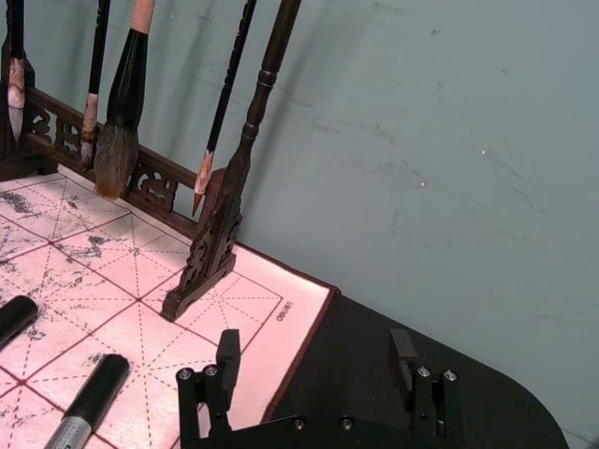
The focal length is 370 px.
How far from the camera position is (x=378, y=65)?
35.4 cm

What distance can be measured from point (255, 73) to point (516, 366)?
0.429 meters

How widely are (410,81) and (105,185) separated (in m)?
0.294

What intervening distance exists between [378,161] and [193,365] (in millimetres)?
258

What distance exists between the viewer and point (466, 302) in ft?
1.314

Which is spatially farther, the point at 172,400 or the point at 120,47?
the point at 120,47

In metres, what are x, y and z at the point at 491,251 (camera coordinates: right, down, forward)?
(0.200, 0.027, 0.377)

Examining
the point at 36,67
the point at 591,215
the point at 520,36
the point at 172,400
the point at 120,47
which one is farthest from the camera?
the point at 36,67

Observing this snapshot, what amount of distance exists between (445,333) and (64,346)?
0.369 metres

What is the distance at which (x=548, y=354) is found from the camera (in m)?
0.394

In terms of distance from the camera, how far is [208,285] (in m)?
0.343

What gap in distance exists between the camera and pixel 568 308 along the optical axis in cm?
37.4

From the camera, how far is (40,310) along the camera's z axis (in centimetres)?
27.0

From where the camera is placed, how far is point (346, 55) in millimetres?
359

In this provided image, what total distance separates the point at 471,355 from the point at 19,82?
1.753 feet

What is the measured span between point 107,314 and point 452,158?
340mm

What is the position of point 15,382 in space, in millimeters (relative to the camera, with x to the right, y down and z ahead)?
(-172, 96, 223)

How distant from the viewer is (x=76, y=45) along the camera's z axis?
1.412ft

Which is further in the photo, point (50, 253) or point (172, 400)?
point (50, 253)

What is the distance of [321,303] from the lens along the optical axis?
1.291ft

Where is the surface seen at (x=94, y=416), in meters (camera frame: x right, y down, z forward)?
(-0.117, 0.110, 0.209)

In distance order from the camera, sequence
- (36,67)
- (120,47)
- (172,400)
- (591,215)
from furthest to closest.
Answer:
(36,67) > (120,47) > (591,215) > (172,400)
